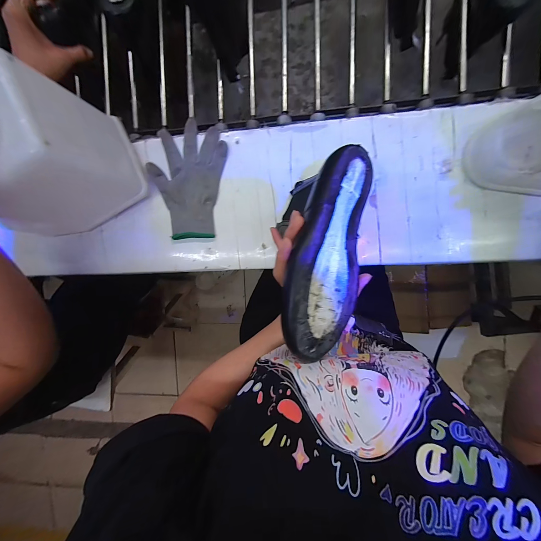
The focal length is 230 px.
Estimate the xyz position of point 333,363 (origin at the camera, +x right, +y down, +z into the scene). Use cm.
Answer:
(6.2, 9.2, 23.1)

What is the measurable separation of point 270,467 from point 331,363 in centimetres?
10.3

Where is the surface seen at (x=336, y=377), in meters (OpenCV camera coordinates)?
(0.061, 0.099, 0.216)

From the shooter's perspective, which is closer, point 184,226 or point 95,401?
point 184,226

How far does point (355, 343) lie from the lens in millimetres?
357

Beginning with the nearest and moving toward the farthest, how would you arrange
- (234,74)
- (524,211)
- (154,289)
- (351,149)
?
(351,149), (524,211), (234,74), (154,289)

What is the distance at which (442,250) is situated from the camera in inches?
14.32

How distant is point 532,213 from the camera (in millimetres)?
328

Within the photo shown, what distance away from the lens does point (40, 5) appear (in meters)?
0.344

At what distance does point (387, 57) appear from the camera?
386 millimetres

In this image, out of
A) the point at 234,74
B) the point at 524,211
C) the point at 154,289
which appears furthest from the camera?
the point at 154,289

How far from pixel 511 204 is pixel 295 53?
0.551 meters

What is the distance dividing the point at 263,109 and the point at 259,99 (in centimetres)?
3.0

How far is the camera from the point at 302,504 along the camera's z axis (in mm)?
151

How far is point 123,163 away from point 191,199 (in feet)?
0.364

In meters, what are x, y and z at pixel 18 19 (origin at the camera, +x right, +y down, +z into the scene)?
(-0.360, -0.358, 0.335)

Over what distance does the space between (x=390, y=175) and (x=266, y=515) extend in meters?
0.417

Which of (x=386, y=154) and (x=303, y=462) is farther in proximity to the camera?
(x=386, y=154)

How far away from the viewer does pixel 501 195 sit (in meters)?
0.338

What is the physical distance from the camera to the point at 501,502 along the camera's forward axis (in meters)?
0.147

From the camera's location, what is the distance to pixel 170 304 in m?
1.056

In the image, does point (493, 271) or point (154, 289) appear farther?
point (493, 271)

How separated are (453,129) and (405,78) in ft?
0.955
